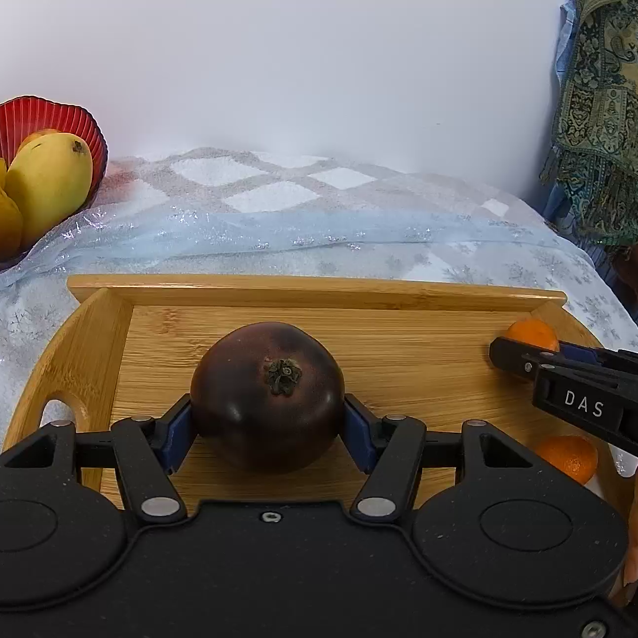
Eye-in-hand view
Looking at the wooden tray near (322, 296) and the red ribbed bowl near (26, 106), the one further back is the red ribbed bowl.
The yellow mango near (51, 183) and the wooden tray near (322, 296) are 0.221 meters apart.
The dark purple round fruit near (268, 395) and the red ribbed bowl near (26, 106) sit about 0.404 meters from each other.
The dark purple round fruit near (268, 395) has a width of 0.059 meters.
